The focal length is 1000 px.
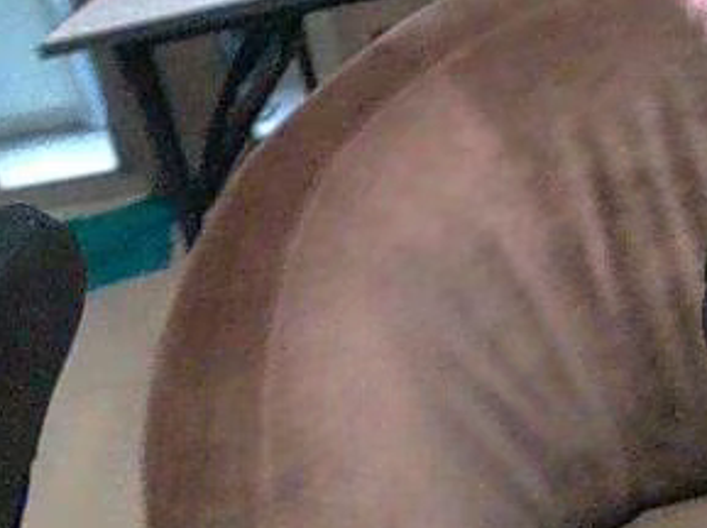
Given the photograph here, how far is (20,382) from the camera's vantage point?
0.276 ft

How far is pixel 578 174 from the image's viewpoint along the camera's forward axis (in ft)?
2.20

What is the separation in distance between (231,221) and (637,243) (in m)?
0.27

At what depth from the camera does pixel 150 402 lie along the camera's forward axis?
1.939 ft

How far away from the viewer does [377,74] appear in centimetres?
69.5

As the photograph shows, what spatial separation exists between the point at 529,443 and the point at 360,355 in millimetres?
151

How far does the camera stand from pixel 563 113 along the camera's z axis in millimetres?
674

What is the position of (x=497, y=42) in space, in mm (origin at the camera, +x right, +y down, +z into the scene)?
(101, -154, 688)

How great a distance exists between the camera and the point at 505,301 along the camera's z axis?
2.169ft

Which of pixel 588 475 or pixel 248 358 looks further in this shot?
pixel 588 475

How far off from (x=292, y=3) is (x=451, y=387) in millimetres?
402

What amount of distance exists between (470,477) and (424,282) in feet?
0.41

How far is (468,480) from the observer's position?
2.091 feet

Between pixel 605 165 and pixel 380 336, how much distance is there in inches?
7.80

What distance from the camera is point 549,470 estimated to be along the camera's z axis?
0.69m

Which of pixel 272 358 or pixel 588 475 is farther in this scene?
pixel 588 475

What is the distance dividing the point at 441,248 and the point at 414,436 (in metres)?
0.12

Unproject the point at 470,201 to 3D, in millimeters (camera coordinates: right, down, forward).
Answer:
(77, -42, 658)

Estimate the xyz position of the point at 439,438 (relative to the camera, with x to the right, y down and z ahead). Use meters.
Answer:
(0.052, 0.106, 0.621)

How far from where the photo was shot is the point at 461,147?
26.15 inches
